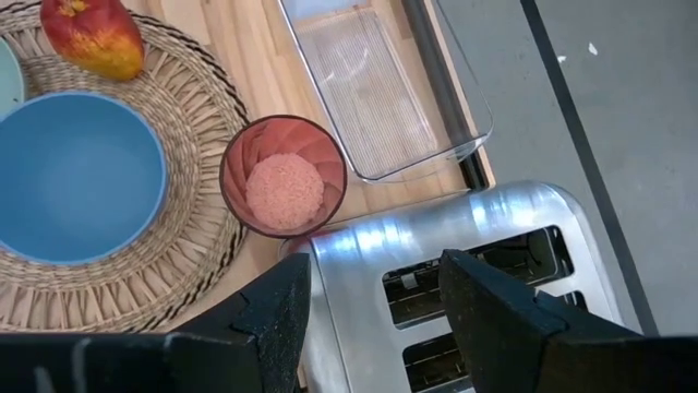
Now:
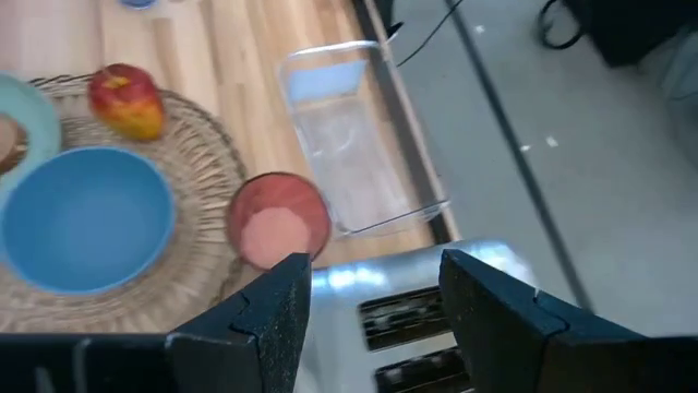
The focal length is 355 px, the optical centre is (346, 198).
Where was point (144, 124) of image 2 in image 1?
[119, 60]
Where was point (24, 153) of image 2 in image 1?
out of view
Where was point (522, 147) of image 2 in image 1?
[559, 58]
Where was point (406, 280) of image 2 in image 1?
[436, 240]
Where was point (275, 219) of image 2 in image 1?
[282, 169]
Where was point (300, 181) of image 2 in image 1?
[307, 124]
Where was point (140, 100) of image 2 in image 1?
[107, 30]
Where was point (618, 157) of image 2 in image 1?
[669, 63]
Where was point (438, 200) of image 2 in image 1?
[472, 136]
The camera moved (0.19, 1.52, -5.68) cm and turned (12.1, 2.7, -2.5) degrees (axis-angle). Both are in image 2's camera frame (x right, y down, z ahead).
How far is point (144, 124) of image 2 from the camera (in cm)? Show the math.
Match in image 1: (119, 60)
Lens distortion: small
With the camera's turn undone = (119, 60) rotated by (-12.1, -2.7, 2.5) degrees = (114, 128)
Disparity in x = 114 − 144 = -30 px
Pixels from centre = 114 − 346 = -232 px
Depth = (focal length × move right − pixels from centre × move ahead) ÷ disparity = (355 × 0.19 − (-232) × (-5.68)) ÷ (-30) = (67.45 − 1317.76) ÷ (-30) = -1250.31 ÷ (-30) = 41.7 cm
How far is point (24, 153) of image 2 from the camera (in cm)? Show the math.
Match in image 1: out of view, so can't triangulate
Estimated depth ≈ 40.6 cm
